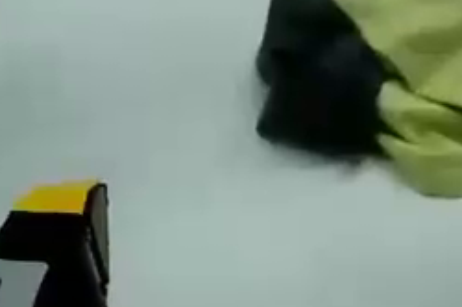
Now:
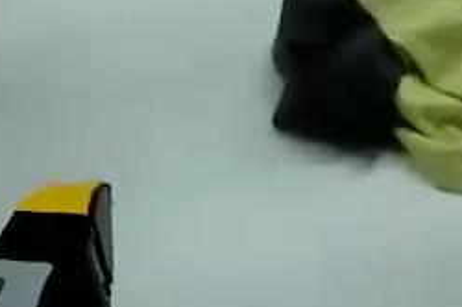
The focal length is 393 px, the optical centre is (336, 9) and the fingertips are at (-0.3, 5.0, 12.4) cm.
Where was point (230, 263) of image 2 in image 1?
[217, 266]
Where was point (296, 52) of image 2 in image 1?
[280, 60]
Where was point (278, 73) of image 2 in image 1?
[262, 80]
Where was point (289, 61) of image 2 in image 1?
[273, 70]
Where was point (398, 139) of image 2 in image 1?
[380, 145]
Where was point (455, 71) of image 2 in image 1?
[437, 77]
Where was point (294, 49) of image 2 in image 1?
[278, 57]
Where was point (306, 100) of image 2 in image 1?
[290, 107]
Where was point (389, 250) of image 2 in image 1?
[372, 254]
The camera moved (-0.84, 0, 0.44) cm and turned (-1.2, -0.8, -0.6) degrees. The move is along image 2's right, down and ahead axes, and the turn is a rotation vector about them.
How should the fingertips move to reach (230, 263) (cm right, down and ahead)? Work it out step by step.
In image 1: (217, 266)
Lens distortion: too large to triangulate
Depth by eye ≈ 19.8 cm
Right of the camera ≈ -6.5 cm
Down from the camera ≈ 15.6 cm
Offset = (right, down, depth) - fingertips = (-6.5, 15.6, 19.8) - (-0.3, 5.0, 12.4) = (-6.2, 10.6, 7.4) cm
Would the fingertips close on that exact spot? no
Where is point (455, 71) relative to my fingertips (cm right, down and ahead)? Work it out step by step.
In image 1: (437, 77)
Lens distortion: too large to triangulate
Depth by eye ≈ 27.2 cm
Right of the camera ≈ 8.6 cm
Down from the camera ≈ 4.5 cm
Offset = (right, down, depth) - fingertips = (8.6, 4.5, 27.2) - (-0.3, 5.0, 12.4) = (8.9, -0.5, 14.8) cm
Would the fingertips close on that exact spot? no
